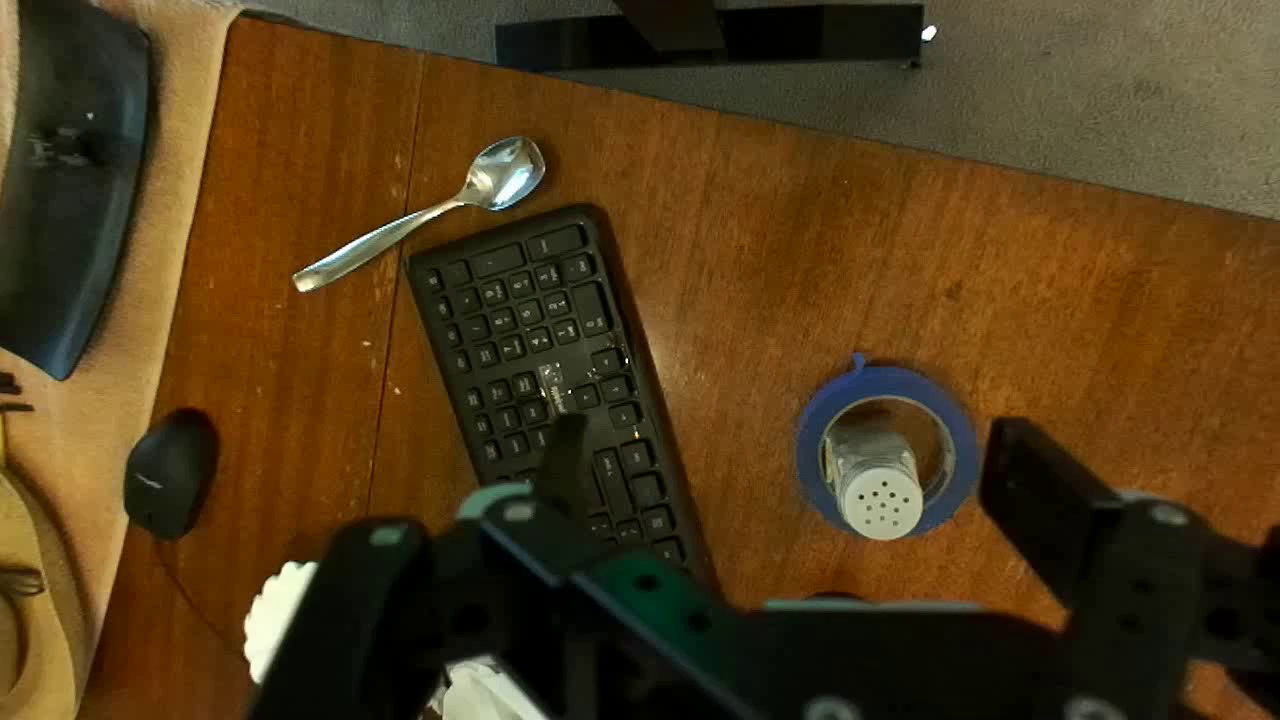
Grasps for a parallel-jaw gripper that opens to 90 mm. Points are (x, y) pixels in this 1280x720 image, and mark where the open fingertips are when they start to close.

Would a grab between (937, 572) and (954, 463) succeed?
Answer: No

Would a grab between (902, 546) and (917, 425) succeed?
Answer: Yes

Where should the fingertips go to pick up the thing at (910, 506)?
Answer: [[846, 541], [877, 414]]

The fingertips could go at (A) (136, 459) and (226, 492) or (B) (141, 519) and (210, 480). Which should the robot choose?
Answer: A

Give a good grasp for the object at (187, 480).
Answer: [[145, 422], [224, 501]]

